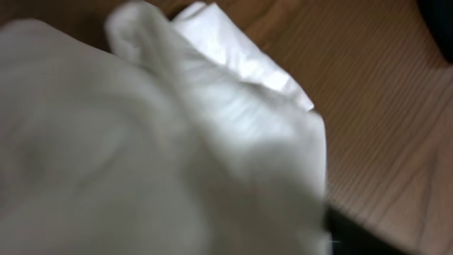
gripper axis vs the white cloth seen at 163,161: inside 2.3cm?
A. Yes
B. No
B.
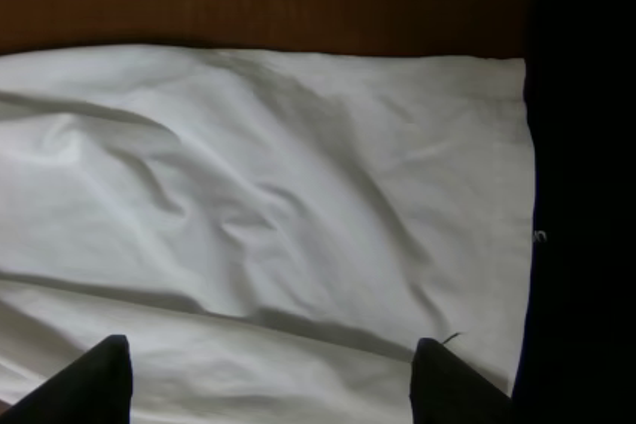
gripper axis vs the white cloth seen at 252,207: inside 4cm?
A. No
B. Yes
A.
